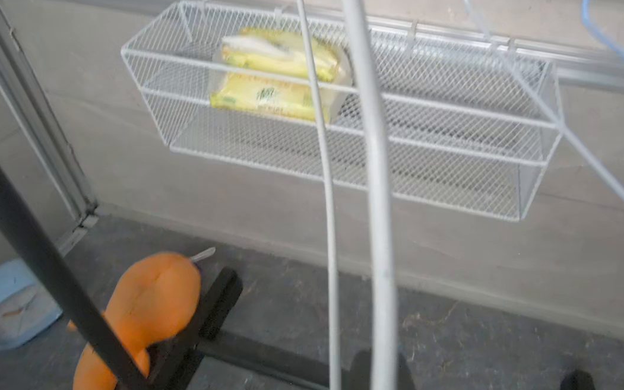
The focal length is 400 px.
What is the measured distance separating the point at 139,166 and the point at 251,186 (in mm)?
213

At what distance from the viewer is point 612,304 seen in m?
0.57

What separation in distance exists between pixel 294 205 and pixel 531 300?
41.7 cm

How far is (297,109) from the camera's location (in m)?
0.39

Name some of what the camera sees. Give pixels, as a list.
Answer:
- white wire hanger [361,81]

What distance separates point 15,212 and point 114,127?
404 millimetres

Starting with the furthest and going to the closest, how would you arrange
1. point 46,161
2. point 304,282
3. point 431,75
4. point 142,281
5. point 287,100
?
point 46,161 → point 304,282 → point 142,281 → point 431,75 → point 287,100

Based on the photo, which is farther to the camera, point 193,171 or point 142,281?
point 193,171

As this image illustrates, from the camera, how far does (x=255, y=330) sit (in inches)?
26.10

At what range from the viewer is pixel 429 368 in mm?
593

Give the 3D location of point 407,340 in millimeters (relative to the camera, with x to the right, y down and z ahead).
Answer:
(151, 206, 625)

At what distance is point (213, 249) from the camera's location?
0.77m

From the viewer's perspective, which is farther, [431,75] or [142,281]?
[142,281]

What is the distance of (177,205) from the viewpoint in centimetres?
79.9

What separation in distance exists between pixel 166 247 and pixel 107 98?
0.846 feet

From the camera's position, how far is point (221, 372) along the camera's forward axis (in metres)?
0.63

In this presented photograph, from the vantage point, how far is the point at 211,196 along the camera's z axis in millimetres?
747

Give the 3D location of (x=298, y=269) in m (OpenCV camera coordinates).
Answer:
(-0.017, 0.116, 0.727)
